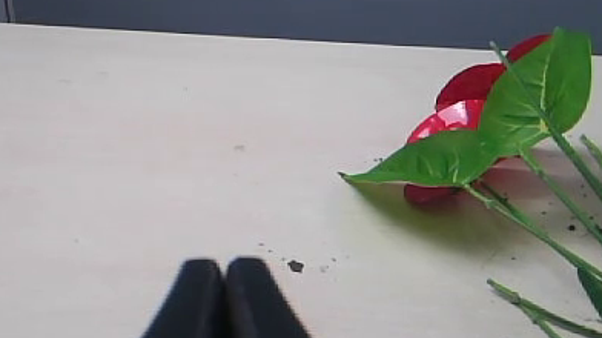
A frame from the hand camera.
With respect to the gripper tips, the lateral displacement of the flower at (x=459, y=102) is 0.157 m right.
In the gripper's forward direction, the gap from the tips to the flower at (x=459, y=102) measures 0.360 m.
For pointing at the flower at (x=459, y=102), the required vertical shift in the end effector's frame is down.
